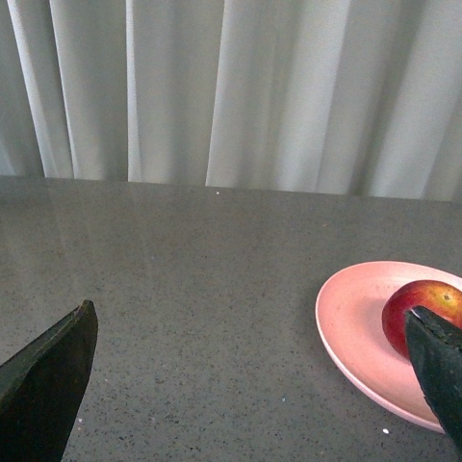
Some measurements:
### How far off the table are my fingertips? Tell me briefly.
The tips are 235 mm up.

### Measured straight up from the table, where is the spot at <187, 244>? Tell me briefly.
Its height is 0 mm.

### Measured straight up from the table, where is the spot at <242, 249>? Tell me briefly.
Its height is 0 mm.

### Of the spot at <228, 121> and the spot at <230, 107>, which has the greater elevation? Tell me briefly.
It's the spot at <230, 107>.

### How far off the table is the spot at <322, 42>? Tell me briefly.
Its height is 257 mm.

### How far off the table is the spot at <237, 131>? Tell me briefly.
It's 113 mm up.

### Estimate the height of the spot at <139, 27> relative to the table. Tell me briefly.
It's 275 mm up.

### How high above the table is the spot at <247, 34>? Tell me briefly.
Its height is 265 mm.

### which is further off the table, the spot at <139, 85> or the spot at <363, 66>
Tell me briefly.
The spot at <363, 66> is higher.

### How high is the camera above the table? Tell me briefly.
The camera is at 307 mm.

